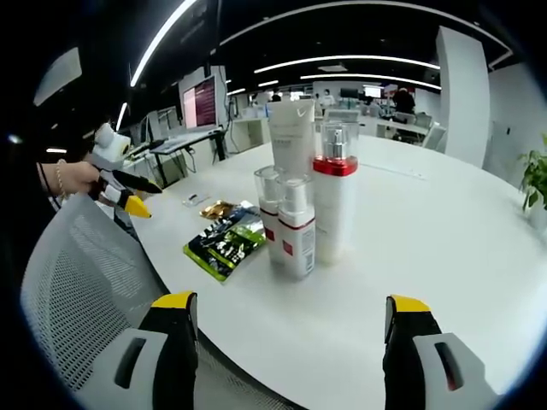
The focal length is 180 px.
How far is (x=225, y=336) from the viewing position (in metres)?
0.15

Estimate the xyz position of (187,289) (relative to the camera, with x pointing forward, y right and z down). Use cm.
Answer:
(20.0, -12.8, 10.2)

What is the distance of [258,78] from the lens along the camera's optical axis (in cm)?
418.2

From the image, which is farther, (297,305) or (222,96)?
(222,96)

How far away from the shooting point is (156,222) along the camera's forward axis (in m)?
0.35

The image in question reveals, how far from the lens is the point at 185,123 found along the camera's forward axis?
787mm

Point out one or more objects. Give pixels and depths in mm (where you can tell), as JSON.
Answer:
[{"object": "grey mesh chair", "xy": [82, 290]}, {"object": "red band", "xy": [334, 166]}, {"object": "white round table", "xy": [444, 231]}, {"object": "tall white tube", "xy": [293, 141], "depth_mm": 171}]

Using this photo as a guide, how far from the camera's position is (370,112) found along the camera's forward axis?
109.84 inches

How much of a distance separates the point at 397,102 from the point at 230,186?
445.6 cm

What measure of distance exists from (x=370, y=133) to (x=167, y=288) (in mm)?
2510

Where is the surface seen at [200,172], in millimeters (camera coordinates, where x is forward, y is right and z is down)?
(609, -311, -148)

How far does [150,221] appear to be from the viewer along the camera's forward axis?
0.36 meters

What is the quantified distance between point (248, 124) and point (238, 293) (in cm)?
374.8

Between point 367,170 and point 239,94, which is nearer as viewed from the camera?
point 367,170

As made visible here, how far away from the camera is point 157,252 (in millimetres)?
262

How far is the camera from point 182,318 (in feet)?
0.22

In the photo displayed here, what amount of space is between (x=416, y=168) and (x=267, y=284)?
0.60 metres
